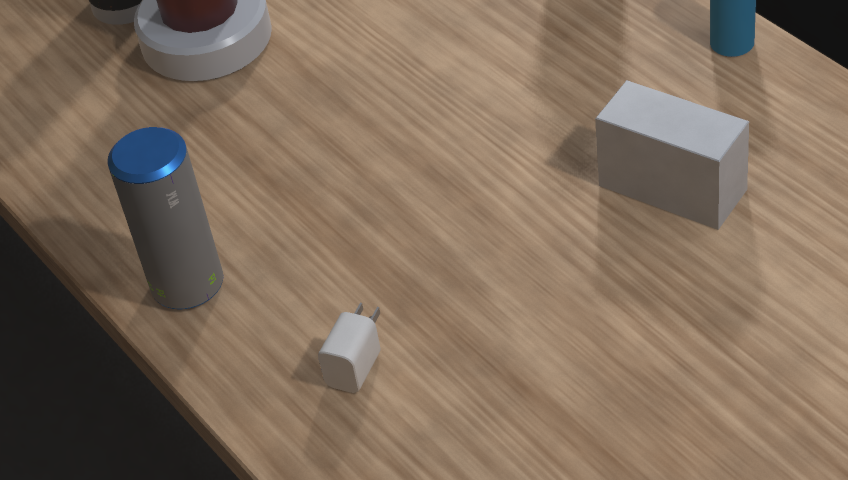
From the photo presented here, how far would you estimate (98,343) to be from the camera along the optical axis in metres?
2.046

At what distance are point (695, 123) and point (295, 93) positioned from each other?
0.339 m

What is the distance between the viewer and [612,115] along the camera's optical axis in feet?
4.011

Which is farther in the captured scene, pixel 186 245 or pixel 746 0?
pixel 746 0

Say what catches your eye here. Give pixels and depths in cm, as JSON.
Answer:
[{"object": "box", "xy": [672, 154], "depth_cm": 120.2}, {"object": "can", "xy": [166, 217], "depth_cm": 116.5}]

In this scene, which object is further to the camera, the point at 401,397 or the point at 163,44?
the point at 163,44

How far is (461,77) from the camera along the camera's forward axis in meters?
1.372

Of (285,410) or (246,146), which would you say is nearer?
(285,410)

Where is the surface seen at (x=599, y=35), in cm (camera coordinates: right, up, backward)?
(14.0, 16.3, -138.8)

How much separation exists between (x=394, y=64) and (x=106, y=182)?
9.68 inches

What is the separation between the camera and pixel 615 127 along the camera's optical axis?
3.995 ft

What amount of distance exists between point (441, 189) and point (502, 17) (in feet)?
0.652

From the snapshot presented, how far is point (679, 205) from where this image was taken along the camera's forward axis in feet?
4.051

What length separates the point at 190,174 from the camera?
1.165 metres

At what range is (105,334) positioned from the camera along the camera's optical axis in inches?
80.90

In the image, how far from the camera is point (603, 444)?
1.114m

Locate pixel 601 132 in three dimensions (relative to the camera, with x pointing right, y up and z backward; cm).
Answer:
(12.5, 7.6, -123.0)

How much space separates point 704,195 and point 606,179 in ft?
0.266
